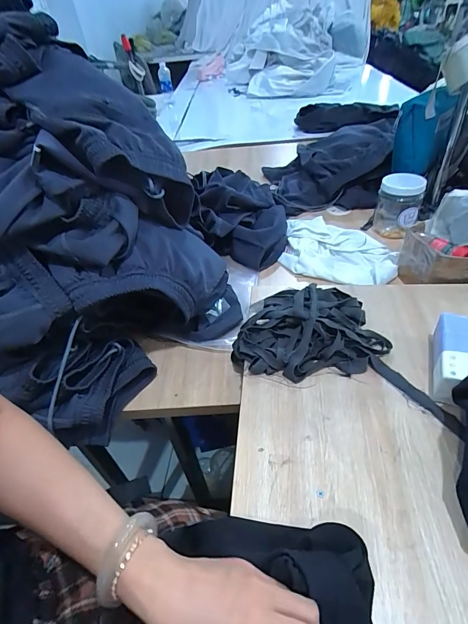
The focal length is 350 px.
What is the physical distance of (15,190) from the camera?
42.7cm

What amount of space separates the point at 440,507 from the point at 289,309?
0.296 m

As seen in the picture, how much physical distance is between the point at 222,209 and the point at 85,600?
74.2 cm

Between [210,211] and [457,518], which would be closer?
[457,518]

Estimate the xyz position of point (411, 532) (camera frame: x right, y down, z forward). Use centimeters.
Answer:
(18.1, 22.4, 35.1)

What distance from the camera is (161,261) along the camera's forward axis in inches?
20.67

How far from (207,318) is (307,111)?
3.295 ft

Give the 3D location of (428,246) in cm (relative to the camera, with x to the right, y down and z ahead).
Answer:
(35.4, -11.9, 62.7)

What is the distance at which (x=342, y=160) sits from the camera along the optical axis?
89.0 centimetres

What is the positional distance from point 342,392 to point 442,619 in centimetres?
23.7

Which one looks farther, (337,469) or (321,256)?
(321,256)

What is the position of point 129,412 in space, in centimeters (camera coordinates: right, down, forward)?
(-16.2, 15.6, 53.4)

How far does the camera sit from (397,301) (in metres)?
0.634

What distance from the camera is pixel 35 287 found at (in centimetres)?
46.3

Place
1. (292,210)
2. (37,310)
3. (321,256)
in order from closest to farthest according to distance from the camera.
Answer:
(37,310) < (321,256) < (292,210)

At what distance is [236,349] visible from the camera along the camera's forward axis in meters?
0.549

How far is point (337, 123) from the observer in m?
1.282

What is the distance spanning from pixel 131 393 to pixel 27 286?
0.214 metres

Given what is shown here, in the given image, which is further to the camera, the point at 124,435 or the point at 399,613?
the point at 124,435

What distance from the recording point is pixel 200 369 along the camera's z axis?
571mm

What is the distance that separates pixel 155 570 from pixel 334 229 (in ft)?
2.380

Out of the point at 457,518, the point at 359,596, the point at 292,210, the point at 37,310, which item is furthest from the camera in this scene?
the point at 292,210

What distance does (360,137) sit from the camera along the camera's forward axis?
3.020 ft
